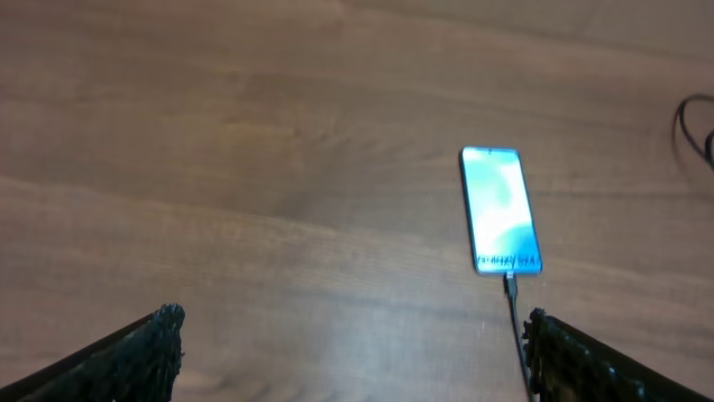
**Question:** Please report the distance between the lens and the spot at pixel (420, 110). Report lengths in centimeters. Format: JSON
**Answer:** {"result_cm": 48.6}

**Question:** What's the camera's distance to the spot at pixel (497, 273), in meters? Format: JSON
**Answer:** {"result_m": 0.397}

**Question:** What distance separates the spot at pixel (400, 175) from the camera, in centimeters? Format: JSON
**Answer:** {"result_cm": 44.0}

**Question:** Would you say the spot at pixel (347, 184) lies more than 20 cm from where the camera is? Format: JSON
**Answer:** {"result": true}

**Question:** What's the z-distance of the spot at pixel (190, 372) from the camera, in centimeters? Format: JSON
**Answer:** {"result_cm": 33.3}

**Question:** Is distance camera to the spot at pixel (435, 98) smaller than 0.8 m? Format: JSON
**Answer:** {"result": true}

